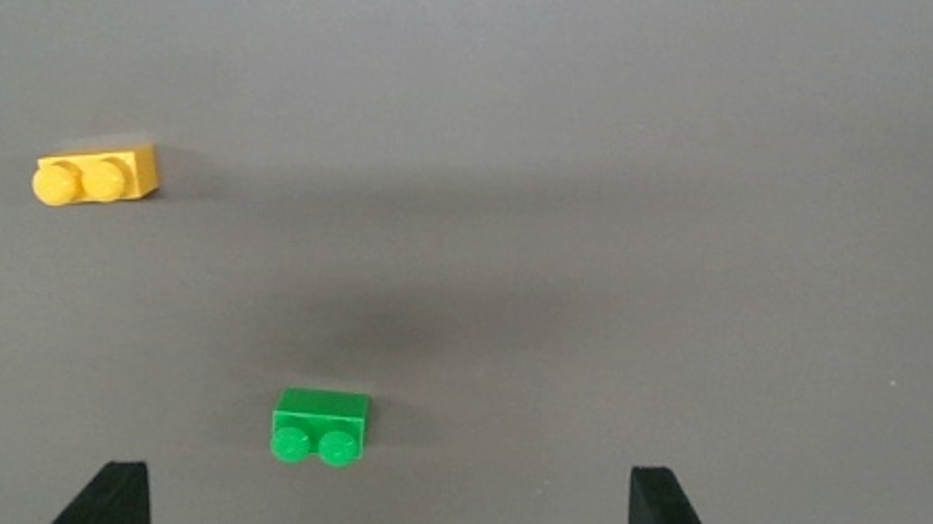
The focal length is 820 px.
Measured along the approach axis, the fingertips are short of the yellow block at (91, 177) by 13.8 inches.
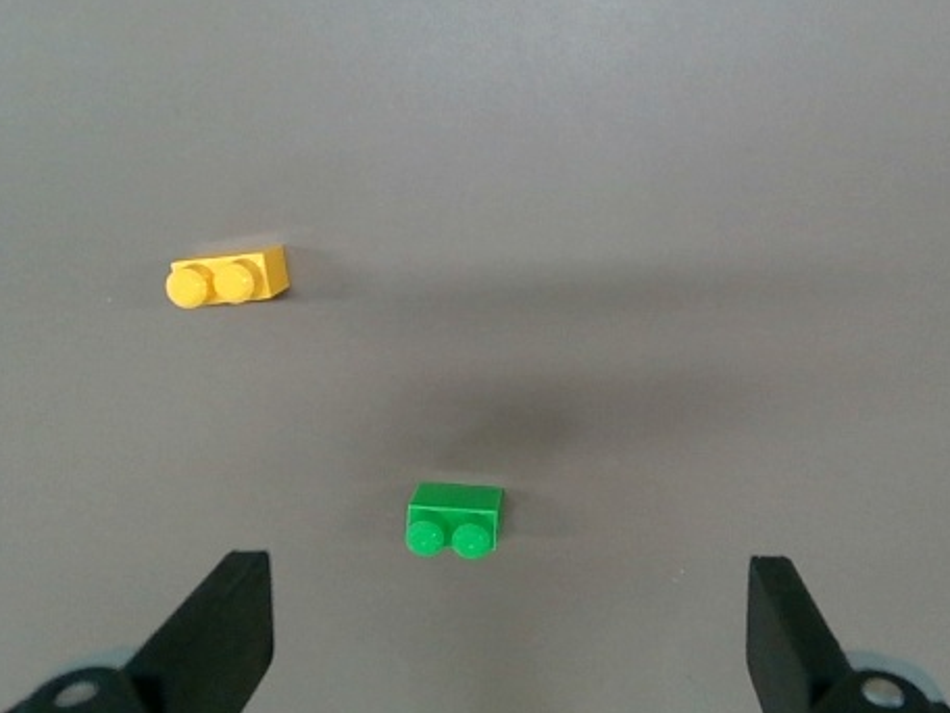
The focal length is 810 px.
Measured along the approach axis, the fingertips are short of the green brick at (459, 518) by 15.1 inches.
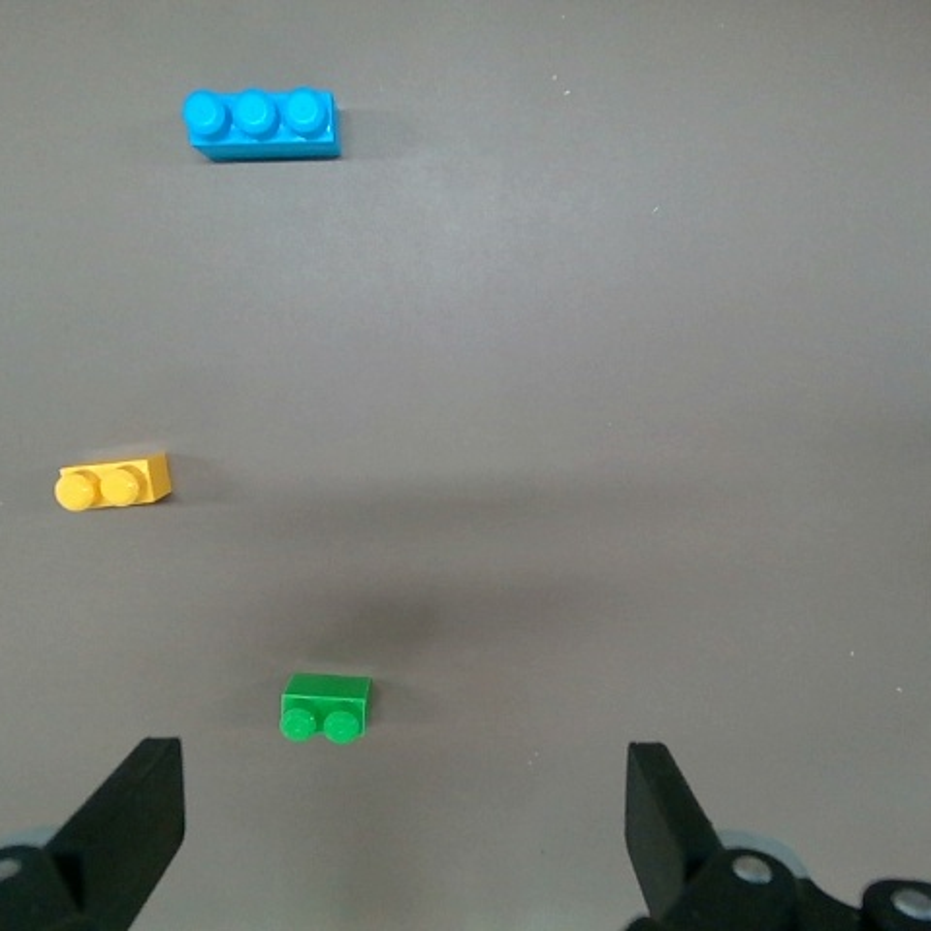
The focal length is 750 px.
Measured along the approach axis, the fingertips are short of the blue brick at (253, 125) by 13.4 inches.
